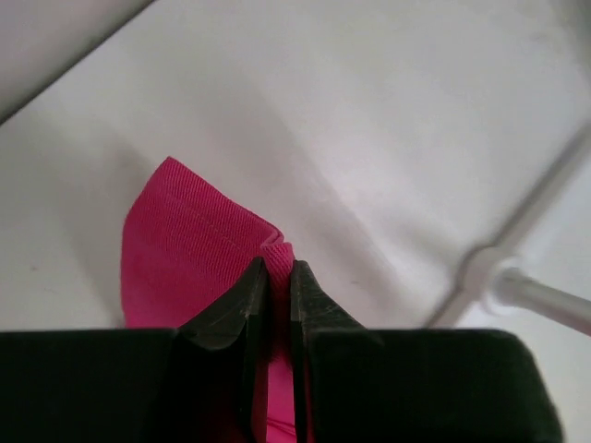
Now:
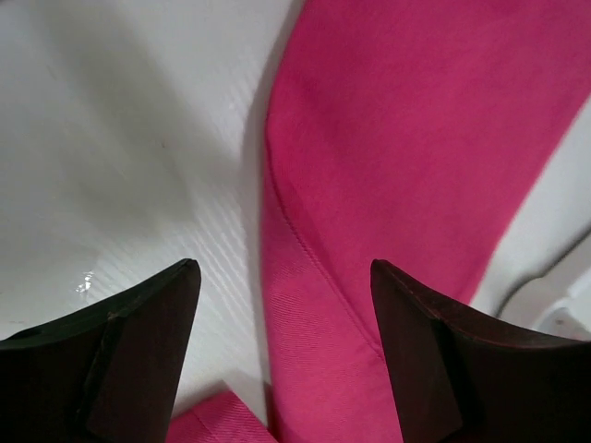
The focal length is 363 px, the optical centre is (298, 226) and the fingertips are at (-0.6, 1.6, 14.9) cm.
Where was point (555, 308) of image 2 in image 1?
[504, 268]
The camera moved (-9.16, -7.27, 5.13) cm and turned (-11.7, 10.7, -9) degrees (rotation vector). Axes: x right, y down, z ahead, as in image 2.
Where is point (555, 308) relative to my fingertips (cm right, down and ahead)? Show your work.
Match in image 1: (504, 268)
Lens distortion: small
Corrected for the turn = (504, 268) rotated by (11.7, -10.7, 9) degrees = (418, 217)
Parallax in x = 418 - 555 = -137 px
Pixels from centre = 418 - 298 = 120 px
Depth = (focal length * move right - pixels from centre * move ahead) / parallax = (363 * (-9.16) - 120 * 5.13) / (-137) = (-3325.08 - 615.6) / (-137) = -3940.68 / (-137) = 28.8 cm
Right of the camera: about 20.7 cm
Down from the camera: about 6.6 cm
Offset = (right, down, depth) - fingertips = (20.7, 6.6, 28.8) - (-0.6, 1.6, 14.9) = (21.3, 5.0, 13.9) cm
Between the fingers? no
